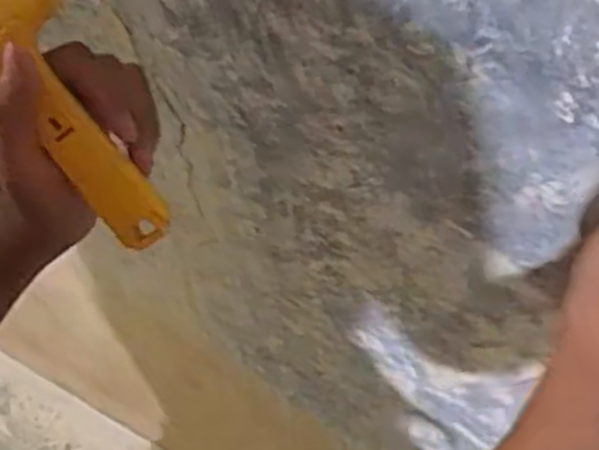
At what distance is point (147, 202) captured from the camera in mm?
412

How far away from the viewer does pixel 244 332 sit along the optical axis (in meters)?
0.848

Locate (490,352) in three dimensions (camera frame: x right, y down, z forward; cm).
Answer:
(14.2, 9.5, 60.4)

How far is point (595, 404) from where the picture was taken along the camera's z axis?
0.377 meters

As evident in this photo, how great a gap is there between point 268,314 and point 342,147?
0.303 metres

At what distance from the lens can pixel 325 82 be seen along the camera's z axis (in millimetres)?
474

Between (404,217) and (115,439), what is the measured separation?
1253 mm

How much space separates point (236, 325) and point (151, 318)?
161 millimetres

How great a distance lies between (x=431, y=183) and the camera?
492 mm

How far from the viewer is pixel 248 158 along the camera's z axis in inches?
22.97

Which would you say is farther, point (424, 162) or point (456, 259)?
point (456, 259)

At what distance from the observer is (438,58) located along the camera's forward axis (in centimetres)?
41.2

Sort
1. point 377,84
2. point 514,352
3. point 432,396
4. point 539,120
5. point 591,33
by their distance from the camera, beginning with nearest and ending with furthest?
point 591,33
point 539,120
point 377,84
point 514,352
point 432,396

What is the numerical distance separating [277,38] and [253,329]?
419mm

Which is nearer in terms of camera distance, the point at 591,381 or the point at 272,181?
the point at 591,381

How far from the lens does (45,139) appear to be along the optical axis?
0.396 m

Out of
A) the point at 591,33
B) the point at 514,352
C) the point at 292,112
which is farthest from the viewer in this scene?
the point at 514,352

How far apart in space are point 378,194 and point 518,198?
101 mm

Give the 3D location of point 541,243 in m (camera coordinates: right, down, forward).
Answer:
(0.141, 0.011, 0.477)

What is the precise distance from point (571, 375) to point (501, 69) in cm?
14.9

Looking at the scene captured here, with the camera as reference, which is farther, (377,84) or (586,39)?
(377,84)

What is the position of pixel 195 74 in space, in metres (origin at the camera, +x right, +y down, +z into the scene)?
(-0.068, -0.098, 0.538)

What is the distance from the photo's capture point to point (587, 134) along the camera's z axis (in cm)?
39.6
